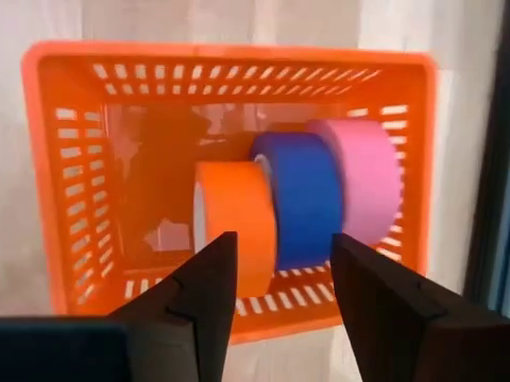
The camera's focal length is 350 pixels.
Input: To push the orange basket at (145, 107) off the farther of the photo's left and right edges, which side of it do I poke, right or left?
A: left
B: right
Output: A
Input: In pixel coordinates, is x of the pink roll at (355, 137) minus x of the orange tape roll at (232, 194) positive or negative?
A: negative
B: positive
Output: B
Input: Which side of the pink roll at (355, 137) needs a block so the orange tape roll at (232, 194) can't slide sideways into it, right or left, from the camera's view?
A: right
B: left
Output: B
